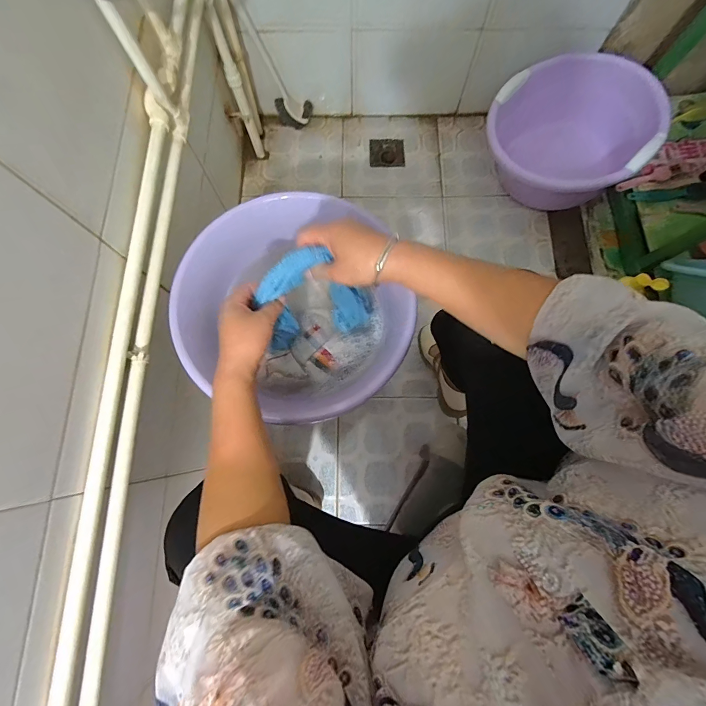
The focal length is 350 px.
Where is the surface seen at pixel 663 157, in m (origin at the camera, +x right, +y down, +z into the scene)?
(0.880, -0.553, 0.993)

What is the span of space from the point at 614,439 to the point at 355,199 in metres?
0.993

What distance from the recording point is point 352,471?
86.1 centimetres

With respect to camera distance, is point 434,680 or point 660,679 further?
point 434,680

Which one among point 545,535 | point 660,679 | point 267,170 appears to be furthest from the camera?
point 267,170

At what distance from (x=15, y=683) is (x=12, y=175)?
0.520m

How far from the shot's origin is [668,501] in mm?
222

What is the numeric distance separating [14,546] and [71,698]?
201mm

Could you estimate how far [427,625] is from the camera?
0.242m

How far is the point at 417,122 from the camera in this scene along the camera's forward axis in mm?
1104

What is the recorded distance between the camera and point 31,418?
37.6 cm

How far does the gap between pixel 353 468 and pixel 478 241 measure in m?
0.718

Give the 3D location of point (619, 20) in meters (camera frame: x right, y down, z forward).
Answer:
(0.666, -0.830, 0.876)

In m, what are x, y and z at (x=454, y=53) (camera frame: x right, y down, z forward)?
(0.272, -0.806, 0.943)

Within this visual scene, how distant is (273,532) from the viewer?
30.1cm

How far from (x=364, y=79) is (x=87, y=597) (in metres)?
1.289

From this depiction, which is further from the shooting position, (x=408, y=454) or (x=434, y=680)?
(x=408, y=454)

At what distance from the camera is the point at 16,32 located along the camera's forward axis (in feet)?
1.164

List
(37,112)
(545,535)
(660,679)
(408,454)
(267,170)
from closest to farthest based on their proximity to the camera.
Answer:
(660,679)
(545,535)
(37,112)
(408,454)
(267,170)

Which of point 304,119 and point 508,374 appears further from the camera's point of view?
point 304,119

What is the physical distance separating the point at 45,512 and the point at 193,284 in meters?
0.345

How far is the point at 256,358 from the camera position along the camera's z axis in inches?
15.11

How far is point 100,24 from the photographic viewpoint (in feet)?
1.505
